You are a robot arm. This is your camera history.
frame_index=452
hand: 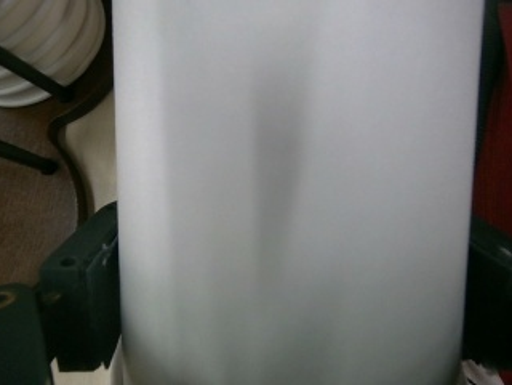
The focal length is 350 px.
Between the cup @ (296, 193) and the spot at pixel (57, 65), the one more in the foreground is the cup @ (296, 193).
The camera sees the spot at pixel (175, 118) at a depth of 0.05 m.
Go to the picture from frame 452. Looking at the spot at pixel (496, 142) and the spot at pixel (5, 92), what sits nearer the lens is the spot at pixel (5, 92).
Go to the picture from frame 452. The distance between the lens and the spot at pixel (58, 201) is 0.17 m.
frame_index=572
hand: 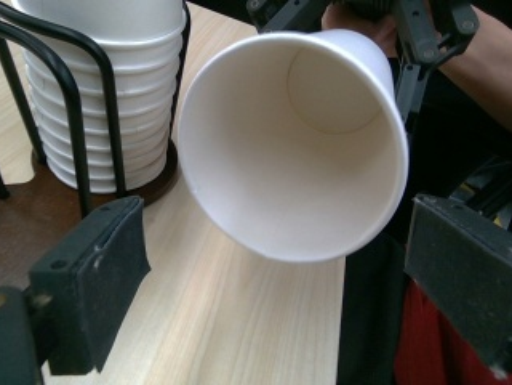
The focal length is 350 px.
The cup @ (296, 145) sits 0.19 m from the camera.
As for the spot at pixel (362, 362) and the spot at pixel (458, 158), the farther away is the spot at pixel (458, 158).
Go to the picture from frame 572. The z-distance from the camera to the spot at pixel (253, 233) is 0.15 m.
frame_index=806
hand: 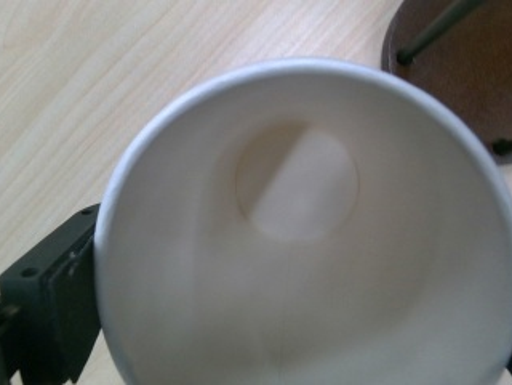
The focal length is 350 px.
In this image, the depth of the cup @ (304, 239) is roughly 0.15 m.
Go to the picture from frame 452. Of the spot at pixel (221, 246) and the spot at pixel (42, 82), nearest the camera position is the spot at pixel (221, 246).
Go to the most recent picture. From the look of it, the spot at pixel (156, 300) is 0.08 m from the camera.
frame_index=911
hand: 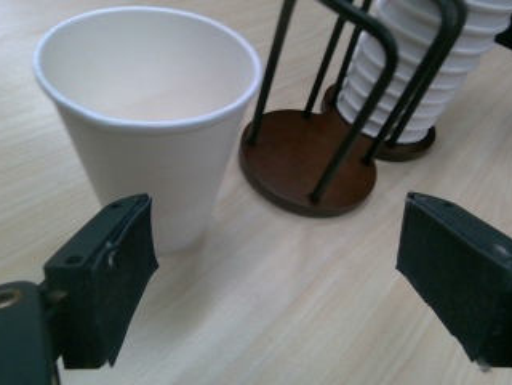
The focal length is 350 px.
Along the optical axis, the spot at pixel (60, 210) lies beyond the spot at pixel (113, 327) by 0.13 m.
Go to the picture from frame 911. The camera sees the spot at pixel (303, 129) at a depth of 0.29 m.
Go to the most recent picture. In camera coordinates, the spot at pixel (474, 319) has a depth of 0.07 m.
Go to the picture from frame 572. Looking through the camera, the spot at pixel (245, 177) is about 0.17 m away.
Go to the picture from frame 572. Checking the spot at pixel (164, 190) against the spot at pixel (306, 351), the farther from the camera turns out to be the spot at pixel (164, 190).
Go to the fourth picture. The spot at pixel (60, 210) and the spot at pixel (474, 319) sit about 0.21 m from each other.
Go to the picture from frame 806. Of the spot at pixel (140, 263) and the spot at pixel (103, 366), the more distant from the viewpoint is the spot at pixel (103, 366).
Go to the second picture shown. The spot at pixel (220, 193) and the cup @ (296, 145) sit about 0.06 m from each other.
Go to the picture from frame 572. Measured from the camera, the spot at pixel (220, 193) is 0.16 m away.
